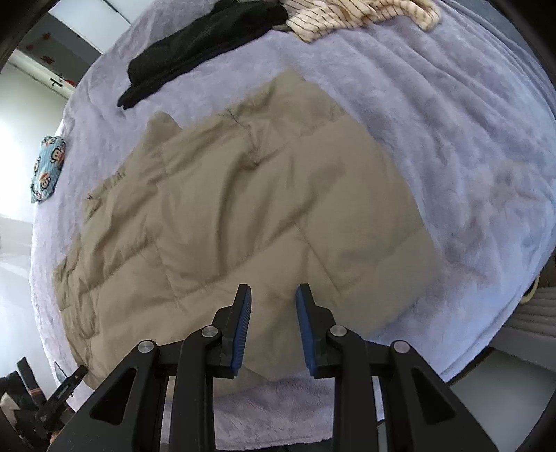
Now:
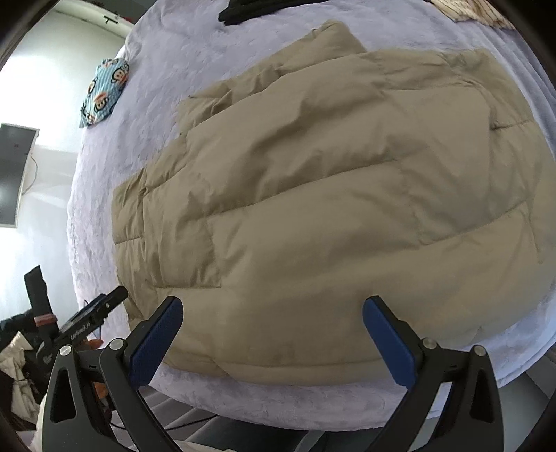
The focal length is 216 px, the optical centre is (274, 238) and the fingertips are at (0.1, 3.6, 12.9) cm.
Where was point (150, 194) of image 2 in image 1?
[70, 275]
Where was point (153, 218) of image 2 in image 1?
[73, 292]
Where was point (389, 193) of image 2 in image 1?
[150, 267]
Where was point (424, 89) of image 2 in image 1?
[191, 165]
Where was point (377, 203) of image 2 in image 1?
[144, 275]
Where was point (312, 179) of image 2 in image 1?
[119, 265]
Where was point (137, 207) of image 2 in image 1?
[66, 284]
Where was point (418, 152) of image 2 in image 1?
[161, 233]
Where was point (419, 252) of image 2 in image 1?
[175, 304]
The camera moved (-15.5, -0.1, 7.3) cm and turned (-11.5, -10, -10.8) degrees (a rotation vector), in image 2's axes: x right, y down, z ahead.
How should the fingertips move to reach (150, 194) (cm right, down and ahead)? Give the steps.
In image 1: (70, 275)
Lens distortion: too large to triangulate
Depth ≈ 21.9 cm
Right of the camera ≈ -14.6 cm
Down from the camera ≈ -5.1 cm
Offset = (right, down, depth) - fingertips = (-14.6, -5.1, 21.9) - (0.1, 3.6, 12.9) = (-14.7, -8.7, 9.0) cm
Is that point where the fingertips would close? no
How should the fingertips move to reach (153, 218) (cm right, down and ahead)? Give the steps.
In image 1: (73, 292)
Lens distortion: too large to triangulate
Depth ≈ 20.4 cm
Right of the camera ≈ -13.0 cm
Down from the camera ≈ -2.1 cm
Offset = (right, down, depth) - fingertips = (-13.0, -2.1, 20.4) - (0.1, 3.6, 12.9) = (-13.1, -5.7, 7.5) cm
Is that point where the fingertips would close? no
